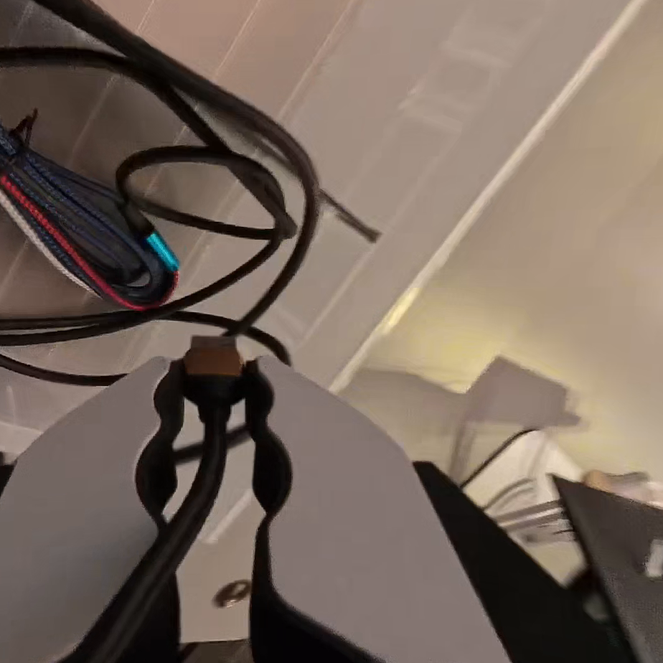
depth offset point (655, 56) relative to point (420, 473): 29cm
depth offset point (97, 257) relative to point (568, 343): -34cm
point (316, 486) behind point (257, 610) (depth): 2cm
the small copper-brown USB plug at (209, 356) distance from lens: 13cm
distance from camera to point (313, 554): 8cm
